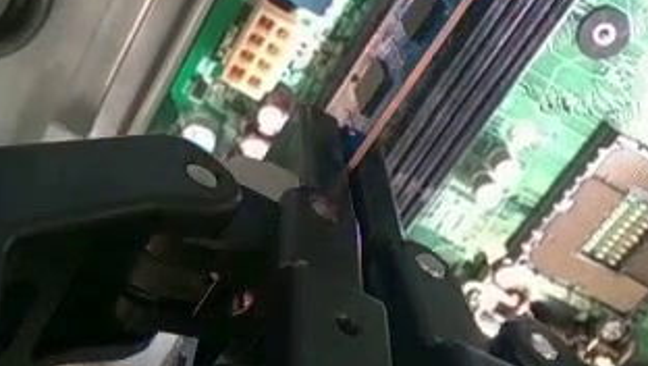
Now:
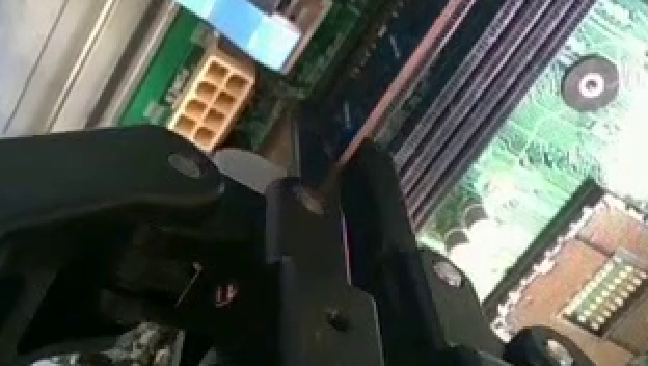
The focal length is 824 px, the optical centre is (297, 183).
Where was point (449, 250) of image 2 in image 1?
[475, 194]
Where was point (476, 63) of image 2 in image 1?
[498, 14]
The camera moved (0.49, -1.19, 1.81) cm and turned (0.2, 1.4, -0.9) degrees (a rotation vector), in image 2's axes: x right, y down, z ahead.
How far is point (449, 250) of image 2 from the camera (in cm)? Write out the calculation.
Match in image 1: (475, 194)
Lens distortion: small
Corrected for the turn = (475, 194) rotated by (-0.2, -1.4, 0.9) degrees = (454, 199)
Disparity in y = 199 − 250 = -51 px
Pixels from centre = 199 − 183 = 16 px
Depth = (focal length × move down − pixels from centre × move ahead) / disparity = (824 × (-1.19) − 16 × 1.81) / (-51) = (-980.56 − 28.96) / (-51) = -1009.52 / (-51) = 19.8 cm
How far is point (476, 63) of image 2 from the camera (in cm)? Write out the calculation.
Match in image 1: (498, 14)
Lens distortion: small
Corrected for the turn = (498, 14) rotated by (-0.2, -1.4, 0.9) degrees = (479, 21)
Disparity in y = 21 − 63 = -42 px
Pixels from centre = 21 − 183 = -162 px
Depth = (focal length × move down − pixels from centre × move ahead) / disparity = (824 × (-1.19) − (-162) × 1.81) / (-42) = (-980.56 − (-293.22)) / (-42) = -687.34 / (-42) = 16.4 cm
